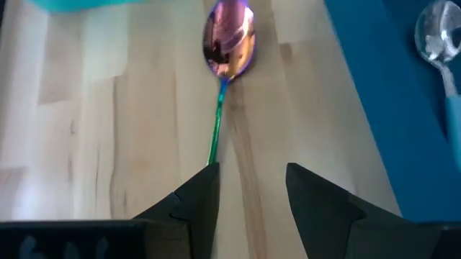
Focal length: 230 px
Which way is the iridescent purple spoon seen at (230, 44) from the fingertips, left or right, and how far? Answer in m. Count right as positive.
-0.012

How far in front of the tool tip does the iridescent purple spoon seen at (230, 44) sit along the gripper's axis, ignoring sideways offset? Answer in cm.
8.7

